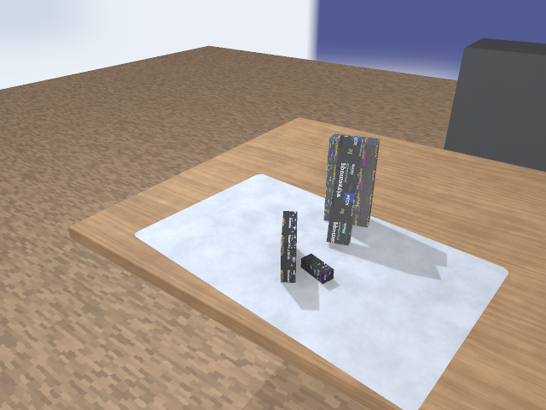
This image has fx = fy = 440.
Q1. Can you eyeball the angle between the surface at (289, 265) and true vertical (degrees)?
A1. 0

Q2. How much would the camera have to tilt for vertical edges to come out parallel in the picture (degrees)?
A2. 30

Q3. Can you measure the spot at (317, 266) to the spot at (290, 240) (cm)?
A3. 8

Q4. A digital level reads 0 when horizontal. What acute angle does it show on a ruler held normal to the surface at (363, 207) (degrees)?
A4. 0

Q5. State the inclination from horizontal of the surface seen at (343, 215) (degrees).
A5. 71

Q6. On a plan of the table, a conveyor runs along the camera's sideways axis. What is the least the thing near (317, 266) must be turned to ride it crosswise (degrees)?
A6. 37

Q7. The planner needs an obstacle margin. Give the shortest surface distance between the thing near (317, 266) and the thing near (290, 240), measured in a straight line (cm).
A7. 1

